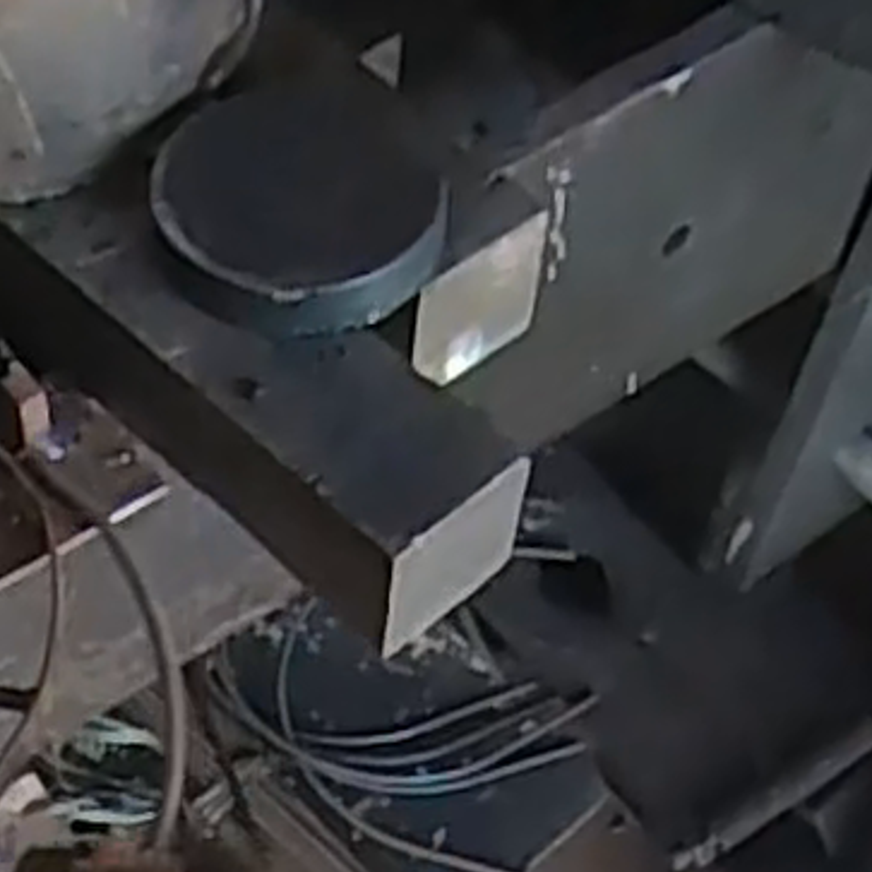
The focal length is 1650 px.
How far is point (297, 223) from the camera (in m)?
0.454
